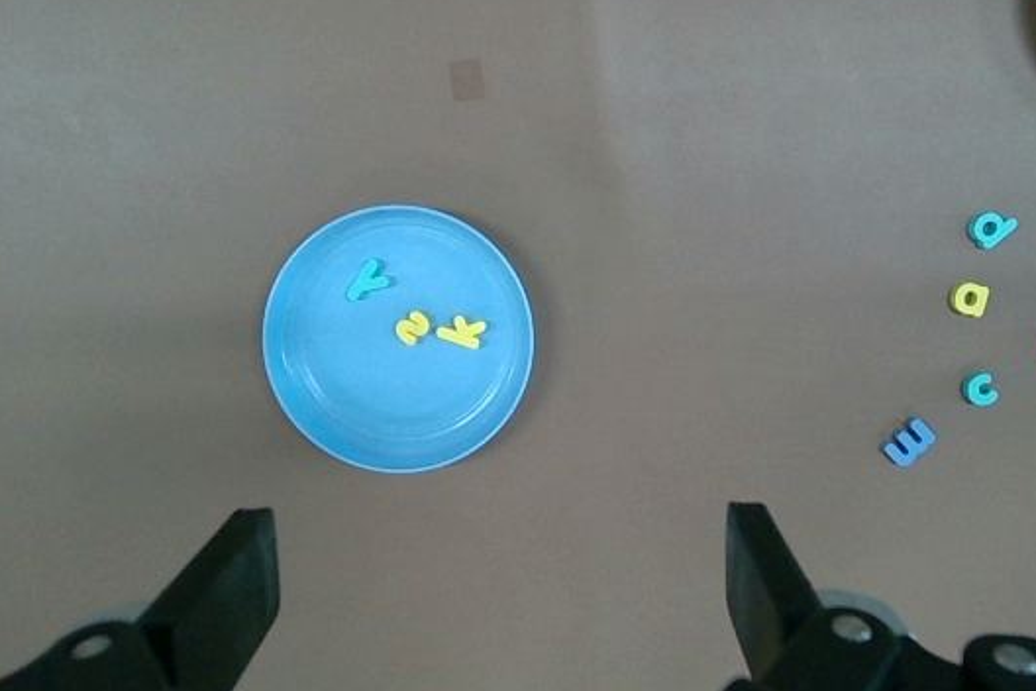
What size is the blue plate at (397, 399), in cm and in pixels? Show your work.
Real span ~ 19.7 cm
Edge pixels: (263, 339), (532, 339)
Span in pixels = 532 - 263 = 269 px
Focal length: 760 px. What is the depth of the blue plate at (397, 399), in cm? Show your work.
Distance = focal length * real span / span in pixels = 760 * 19.7 / 269 = 55.7 cm
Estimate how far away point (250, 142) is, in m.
0.567
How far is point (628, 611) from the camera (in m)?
0.599
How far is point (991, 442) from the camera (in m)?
0.595
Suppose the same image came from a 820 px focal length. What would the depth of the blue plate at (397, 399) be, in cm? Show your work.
Distance = focal length * real span / span in pixels = 820 * 19.7 / 269 = 60.1 cm
